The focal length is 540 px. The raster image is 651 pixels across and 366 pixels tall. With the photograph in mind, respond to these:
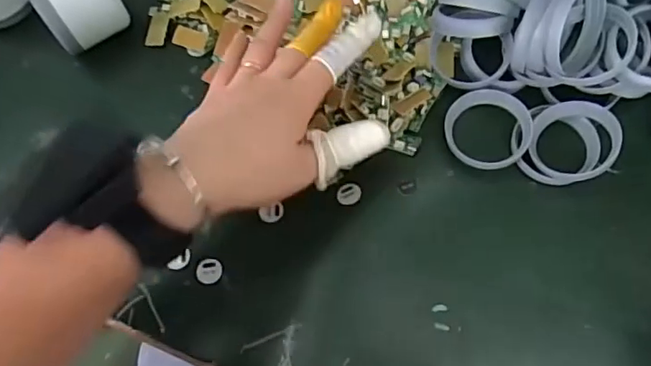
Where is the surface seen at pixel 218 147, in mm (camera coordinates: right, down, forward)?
(-59, -20, 303)

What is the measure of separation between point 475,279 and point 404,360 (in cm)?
7.0

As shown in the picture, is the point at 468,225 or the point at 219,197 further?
the point at 468,225

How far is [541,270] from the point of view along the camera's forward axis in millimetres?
350

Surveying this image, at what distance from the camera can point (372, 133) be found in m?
0.33

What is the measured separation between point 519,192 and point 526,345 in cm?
10.3

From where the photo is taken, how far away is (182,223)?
284 millimetres

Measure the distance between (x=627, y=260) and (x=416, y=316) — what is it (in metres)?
0.14

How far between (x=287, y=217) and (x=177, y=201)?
0.11 meters

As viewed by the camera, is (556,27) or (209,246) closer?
(556,27)

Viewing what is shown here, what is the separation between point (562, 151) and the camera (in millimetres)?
379

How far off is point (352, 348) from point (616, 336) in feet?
0.54

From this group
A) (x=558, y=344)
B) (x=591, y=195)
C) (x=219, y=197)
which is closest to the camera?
(x=219, y=197)

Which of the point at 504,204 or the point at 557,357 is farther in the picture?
the point at 504,204

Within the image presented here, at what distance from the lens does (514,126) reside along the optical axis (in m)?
0.38

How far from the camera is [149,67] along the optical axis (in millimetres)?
451

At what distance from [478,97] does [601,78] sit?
0.08 metres

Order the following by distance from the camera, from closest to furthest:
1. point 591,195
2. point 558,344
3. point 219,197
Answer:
point 219,197 → point 558,344 → point 591,195

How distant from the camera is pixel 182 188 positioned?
28.4 cm

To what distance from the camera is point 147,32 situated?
1.498 ft

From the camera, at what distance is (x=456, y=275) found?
350mm

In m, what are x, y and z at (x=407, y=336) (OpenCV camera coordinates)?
(0.052, 0.097, 0.338)

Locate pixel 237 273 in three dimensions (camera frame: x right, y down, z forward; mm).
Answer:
(-59, 61, 364)
